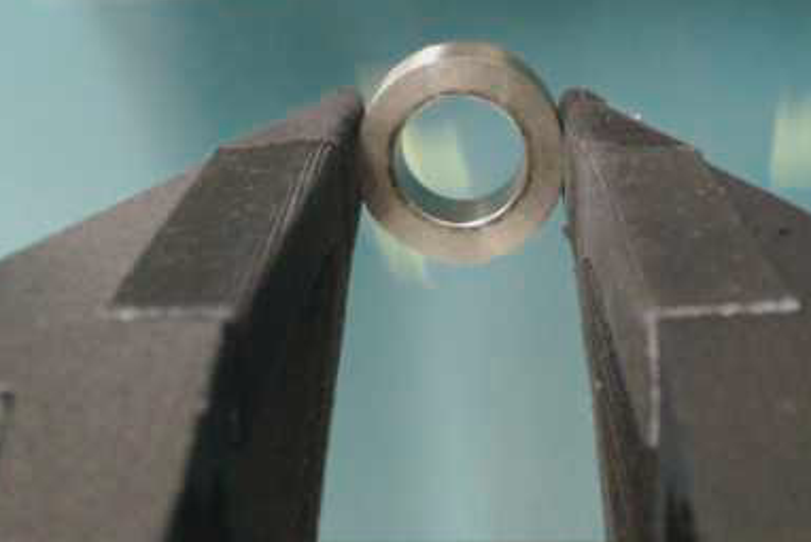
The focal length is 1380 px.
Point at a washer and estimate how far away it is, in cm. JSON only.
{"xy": [463, 232], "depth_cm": 16.6}
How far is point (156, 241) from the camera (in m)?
0.102
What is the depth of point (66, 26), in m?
0.217
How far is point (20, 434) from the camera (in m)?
0.075
